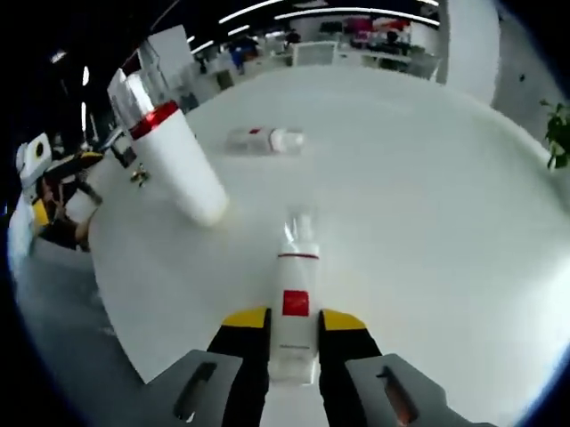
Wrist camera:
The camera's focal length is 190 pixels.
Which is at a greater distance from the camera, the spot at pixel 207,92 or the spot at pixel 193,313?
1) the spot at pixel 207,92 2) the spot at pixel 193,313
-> 1
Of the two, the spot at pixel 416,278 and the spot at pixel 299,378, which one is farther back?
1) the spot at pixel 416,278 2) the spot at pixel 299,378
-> 1
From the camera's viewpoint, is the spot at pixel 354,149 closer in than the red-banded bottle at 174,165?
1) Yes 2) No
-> 2
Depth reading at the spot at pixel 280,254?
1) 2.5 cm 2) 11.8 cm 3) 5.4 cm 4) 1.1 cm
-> 2
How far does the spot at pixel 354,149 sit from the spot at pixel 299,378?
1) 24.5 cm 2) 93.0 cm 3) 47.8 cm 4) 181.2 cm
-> 1
